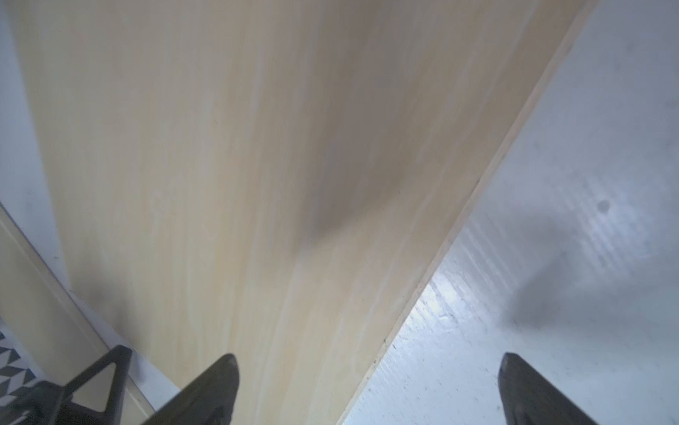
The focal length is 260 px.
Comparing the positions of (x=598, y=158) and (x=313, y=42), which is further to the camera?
(x=313, y=42)

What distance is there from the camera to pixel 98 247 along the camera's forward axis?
227mm

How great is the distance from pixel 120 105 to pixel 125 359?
0.241 metres

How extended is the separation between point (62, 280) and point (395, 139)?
391mm

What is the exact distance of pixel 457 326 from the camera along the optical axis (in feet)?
0.363

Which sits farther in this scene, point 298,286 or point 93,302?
point 93,302

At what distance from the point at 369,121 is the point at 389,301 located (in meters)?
0.077

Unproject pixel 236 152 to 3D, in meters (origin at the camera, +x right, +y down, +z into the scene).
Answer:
(-0.051, -0.028, 0.132)

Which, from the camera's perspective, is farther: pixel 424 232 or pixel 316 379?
pixel 316 379

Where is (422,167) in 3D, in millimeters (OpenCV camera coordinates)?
(32, -16, 101)

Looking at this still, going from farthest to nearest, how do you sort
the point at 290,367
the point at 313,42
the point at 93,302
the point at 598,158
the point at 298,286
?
the point at 93,302
the point at 290,367
the point at 298,286
the point at 313,42
the point at 598,158

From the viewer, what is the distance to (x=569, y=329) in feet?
0.303

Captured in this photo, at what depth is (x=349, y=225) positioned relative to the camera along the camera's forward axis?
119 millimetres

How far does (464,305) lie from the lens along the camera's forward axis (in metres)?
0.107

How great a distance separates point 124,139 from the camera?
0.548ft

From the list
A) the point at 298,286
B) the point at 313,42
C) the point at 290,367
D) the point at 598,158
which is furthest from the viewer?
the point at 290,367

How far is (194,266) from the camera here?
17.6 centimetres

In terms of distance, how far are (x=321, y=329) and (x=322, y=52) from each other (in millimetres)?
128

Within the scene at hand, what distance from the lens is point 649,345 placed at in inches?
3.30

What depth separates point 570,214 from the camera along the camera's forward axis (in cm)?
8.3

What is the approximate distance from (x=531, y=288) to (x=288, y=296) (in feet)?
0.380

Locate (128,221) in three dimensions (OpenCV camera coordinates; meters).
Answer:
(-0.155, 0.006, 0.194)

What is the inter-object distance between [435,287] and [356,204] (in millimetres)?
47
